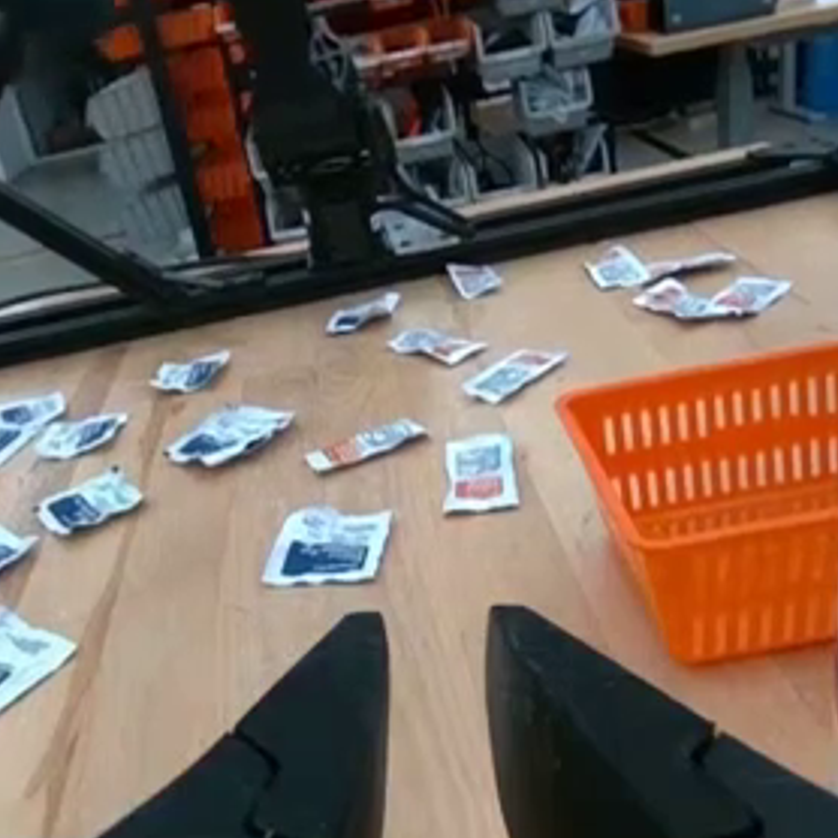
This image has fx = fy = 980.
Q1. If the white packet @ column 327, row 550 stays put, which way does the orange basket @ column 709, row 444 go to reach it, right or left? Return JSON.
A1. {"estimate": "left"}

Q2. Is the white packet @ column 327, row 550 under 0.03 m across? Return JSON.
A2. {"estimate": false}

